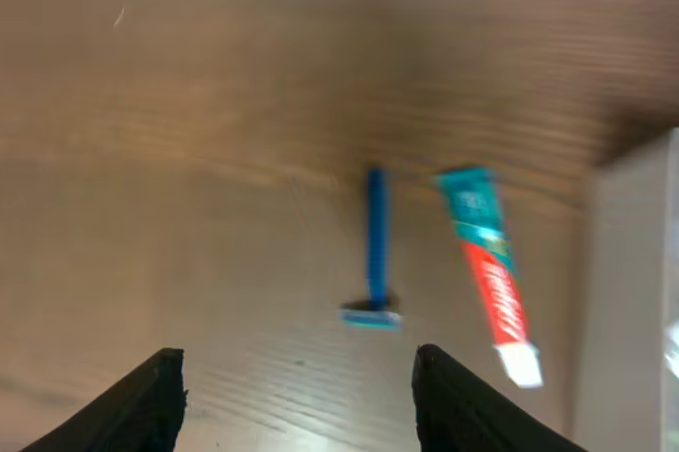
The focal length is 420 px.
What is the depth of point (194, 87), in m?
0.353
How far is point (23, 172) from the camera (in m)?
0.370
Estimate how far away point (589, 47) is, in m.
0.302
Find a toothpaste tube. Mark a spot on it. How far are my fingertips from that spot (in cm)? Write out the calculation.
Where the fingertips would meet: at (285, 369), depth ≈ 9.5 cm
Toothpaste tube: at (466, 183), depth ≈ 29.4 cm
Forward = object depth − fingertip depth = 29.4 − 9.5 = 19.9 cm
Right of the fingertips ≈ 12.7 cm
Down from the fingertips ≈ -6.2 cm
Distance = √(forward² + right² + down²) = √(19.9² + 12.7² + (-6.2)²) = 24.4 cm
